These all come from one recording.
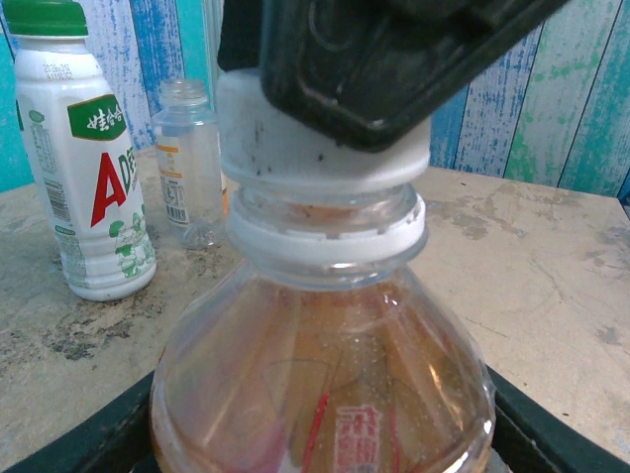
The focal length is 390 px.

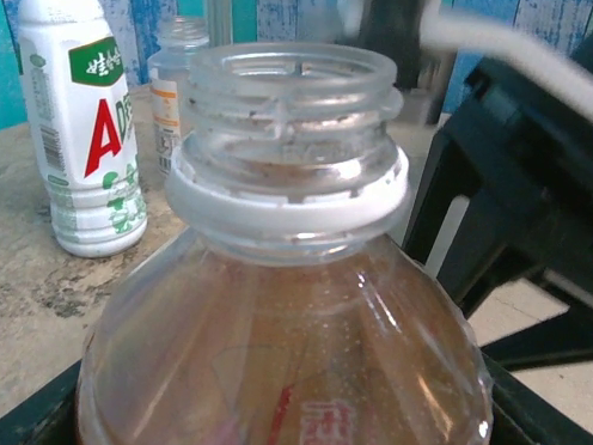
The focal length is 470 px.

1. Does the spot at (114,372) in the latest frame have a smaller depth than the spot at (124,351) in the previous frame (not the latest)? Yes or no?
Yes
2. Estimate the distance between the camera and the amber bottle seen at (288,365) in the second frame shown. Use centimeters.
6.2 cm
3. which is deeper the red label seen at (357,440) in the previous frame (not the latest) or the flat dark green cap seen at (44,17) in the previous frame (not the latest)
The flat dark green cap
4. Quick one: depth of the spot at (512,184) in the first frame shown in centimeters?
55.7 cm
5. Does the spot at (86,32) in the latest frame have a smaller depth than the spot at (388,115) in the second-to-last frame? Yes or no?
No
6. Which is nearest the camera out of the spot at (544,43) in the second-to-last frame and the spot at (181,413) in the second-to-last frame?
The spot at (181,413) in the second-to-last frame
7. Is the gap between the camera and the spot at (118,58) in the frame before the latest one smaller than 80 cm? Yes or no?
Yes
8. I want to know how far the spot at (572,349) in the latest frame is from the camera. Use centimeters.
14.1 cm
